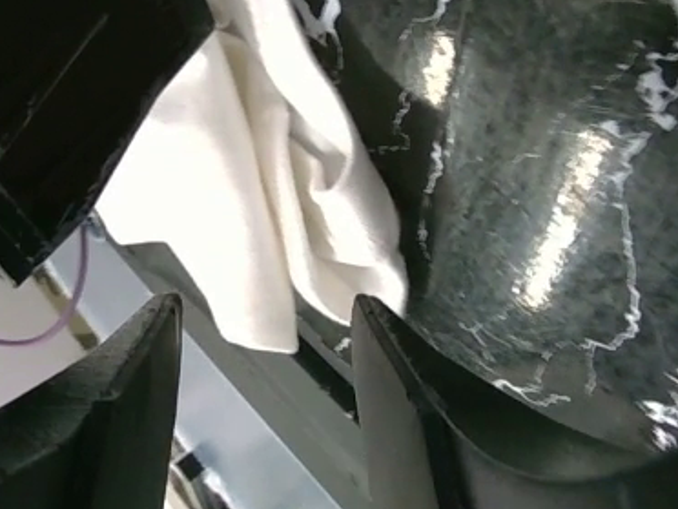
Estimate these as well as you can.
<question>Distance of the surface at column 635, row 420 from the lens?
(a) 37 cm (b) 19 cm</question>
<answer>b</answer>
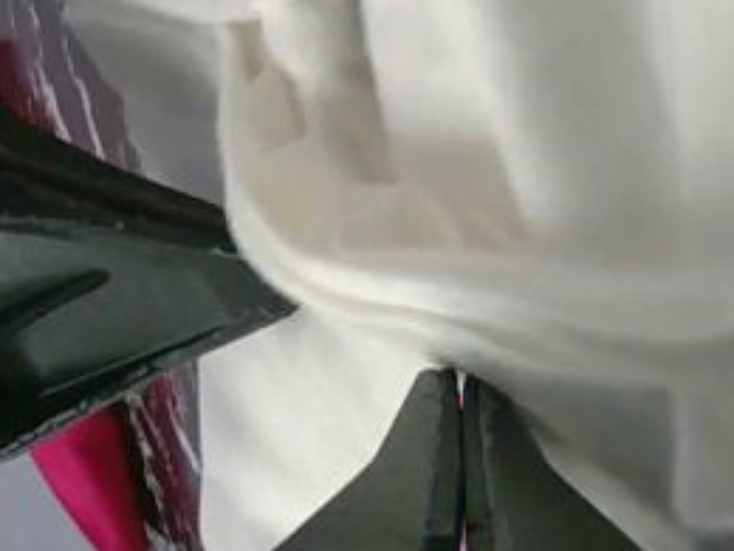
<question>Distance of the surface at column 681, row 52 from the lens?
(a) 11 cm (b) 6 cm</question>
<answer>a</answer>
